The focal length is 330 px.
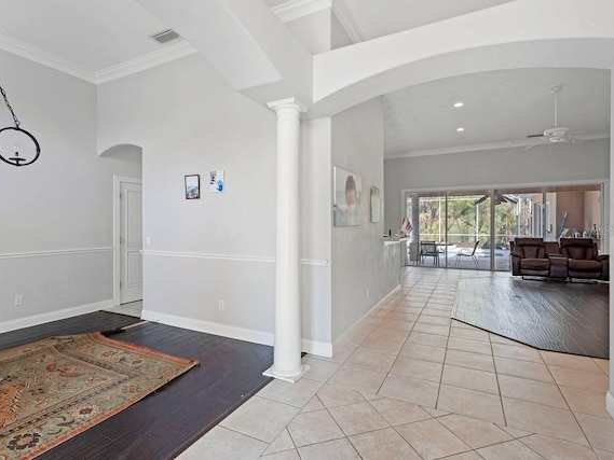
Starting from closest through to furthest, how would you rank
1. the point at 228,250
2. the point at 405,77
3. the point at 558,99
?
the point at 405,77, the point at 228,250, the point at 558,99

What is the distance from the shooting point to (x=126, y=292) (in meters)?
5.45

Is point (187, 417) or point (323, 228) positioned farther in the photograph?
point (323, 228)

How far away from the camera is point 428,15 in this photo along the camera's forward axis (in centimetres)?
357

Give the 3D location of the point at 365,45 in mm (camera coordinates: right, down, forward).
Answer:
(457, -1454, 2636)

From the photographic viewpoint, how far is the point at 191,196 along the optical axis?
162 inches

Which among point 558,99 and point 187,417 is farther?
point 558,99

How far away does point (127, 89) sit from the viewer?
471cm

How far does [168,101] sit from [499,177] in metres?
8.49

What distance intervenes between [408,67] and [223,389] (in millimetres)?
2874

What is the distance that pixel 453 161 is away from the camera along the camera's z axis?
9626 millimetres

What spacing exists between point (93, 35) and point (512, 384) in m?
5.65

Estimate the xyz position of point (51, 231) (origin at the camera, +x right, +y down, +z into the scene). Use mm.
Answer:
(-3485, 15, 4475)

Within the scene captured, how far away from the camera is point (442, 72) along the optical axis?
2.61 metres

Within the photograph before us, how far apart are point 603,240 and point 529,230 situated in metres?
1.53

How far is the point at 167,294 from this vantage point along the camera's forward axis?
14.2ft

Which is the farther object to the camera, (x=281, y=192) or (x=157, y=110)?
(x=157, y=110)

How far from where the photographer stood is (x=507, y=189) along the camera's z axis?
360 inches

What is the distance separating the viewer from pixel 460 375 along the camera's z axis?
9.52 feet

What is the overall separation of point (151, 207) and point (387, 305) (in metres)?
3.78

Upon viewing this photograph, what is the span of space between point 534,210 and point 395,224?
3619 millimetres

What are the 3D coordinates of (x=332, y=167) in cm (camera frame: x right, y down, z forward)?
(26, -63, 334)

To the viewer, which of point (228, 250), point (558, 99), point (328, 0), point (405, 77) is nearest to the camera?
point (405, 77)
